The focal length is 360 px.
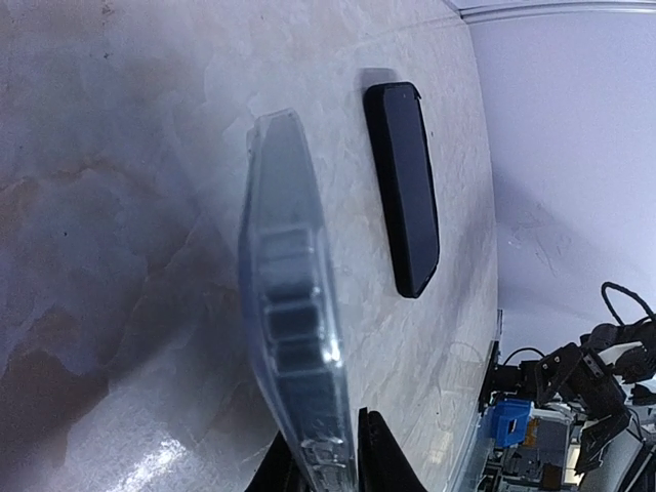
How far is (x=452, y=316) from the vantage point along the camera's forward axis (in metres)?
0.401

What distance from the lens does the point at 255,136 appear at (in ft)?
0.441

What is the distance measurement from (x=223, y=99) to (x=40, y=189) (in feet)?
0.236

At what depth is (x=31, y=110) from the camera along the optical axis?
6.4 cm

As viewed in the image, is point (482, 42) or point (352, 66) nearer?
point (352, 66)

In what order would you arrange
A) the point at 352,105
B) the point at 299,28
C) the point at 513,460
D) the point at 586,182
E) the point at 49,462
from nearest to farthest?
1. the point at 49,462
2. the point at 299,28
3. the point at 352,105
4. the point at 586,182
5. the point at 513,460

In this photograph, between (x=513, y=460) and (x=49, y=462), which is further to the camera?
(x=513, y=460)

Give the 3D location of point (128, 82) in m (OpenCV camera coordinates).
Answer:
(-0.059, -0.048, 0.088)

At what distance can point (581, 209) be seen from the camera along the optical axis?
26.59 inches

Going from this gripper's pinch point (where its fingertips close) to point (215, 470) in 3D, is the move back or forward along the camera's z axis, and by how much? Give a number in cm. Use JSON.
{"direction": "forward", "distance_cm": 2.1}

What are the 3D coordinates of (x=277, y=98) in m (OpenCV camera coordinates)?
(-0.022, -0.063, 0.144)

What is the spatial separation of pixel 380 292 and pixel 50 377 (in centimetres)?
19.1

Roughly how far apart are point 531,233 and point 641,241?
282mm

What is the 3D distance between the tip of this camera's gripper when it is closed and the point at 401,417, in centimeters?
21.1

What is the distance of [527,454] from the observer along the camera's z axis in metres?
3.284

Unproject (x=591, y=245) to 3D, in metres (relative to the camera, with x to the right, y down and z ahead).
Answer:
(0.610, -0.002, 0.688)

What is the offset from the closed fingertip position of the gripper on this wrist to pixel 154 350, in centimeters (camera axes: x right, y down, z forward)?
(-5.5, -1.9, 0.4)

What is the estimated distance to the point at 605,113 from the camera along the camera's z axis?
1.872 feet

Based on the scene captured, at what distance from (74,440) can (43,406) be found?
1.4cm

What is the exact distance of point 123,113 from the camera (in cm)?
8.8

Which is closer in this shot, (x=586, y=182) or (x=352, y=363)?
(x=352, y=363)

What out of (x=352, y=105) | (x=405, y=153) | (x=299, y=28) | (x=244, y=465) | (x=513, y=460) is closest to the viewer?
(x=244, y=465)

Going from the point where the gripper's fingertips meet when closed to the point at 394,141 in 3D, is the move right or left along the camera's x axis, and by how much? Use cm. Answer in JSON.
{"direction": "right", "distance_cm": 3.9}

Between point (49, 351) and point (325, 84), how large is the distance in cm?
16.6

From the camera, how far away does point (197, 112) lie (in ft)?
0.363

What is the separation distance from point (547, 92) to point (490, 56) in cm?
14.7

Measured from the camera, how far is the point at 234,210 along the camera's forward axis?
126mm
